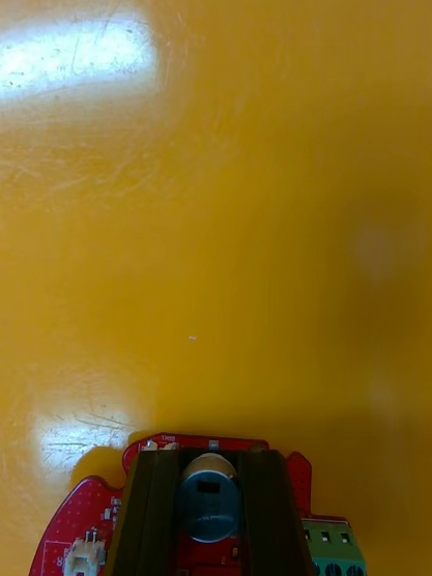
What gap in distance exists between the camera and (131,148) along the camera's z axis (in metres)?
0.09

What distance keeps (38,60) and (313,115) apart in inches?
2.38

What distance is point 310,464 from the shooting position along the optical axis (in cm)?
11.3

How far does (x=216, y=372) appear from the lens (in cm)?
10.8

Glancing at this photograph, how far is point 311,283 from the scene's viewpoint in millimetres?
100

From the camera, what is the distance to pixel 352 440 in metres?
0.12

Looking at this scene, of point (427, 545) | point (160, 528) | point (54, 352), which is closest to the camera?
point (160, 528)

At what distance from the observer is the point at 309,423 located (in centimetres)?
11.3

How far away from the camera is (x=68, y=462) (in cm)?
11.6

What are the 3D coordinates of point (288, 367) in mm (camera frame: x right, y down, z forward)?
(19, 21, 108)

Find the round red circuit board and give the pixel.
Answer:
(81,529)

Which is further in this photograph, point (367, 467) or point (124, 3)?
point (367, 467)

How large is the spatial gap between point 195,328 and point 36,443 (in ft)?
0.19

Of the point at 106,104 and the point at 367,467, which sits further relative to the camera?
the point at 367,467

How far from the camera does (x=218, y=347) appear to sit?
4.15 inches

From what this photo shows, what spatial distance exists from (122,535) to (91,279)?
0.180 feet

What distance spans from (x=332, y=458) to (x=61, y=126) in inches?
4.38

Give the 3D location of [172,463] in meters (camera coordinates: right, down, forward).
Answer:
(-0.010, 0.042, 0.098)
